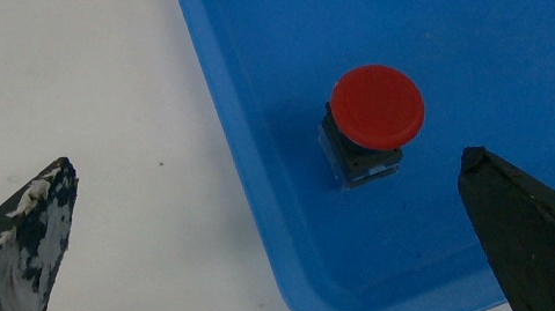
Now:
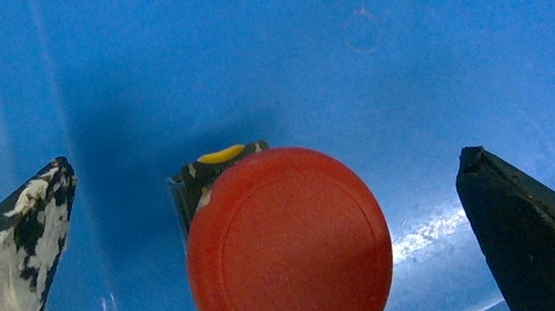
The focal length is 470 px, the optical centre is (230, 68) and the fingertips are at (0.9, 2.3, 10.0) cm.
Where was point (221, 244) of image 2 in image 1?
[346, 97]
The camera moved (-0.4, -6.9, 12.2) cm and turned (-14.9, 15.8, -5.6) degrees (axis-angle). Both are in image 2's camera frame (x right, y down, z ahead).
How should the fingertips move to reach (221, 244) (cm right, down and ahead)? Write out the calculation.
Match in image 1: (346, 97)
Lens distortion: small
With the camera's turn undone = (346, 97) rotated by (14.9, -15.8, 5.6) degrees = (217, -21)
Disparity in y = -21 - 244 = -265 px
Pixels from centre = -21 - 68 = -89 px
Depth = (focal length * move down - pixels from centre * move ahead) / disparity = (470 * (-6.9) - (-89) * 12.2) / (-265) = (-3243 - (-1085.8)) / (-265) = -2157.2 / (-265) = 8.1 cm
Right of the camera = (x - centre x) * depth / focal length = (221 - 230) * 8.1 / 470 = -0.2 cm
Down from the camera = (y - centre y) * depth / focal length = (244 - 68) * 8.1 / 470 = 3.0 cm
Offset = (right, down, depth) - fingertips = (-0.2, 3.0, 8.1) - (0.9, 2.3, 10.0) = (-1.1, 0.7, -1.9) cm
Between the fingers? yes
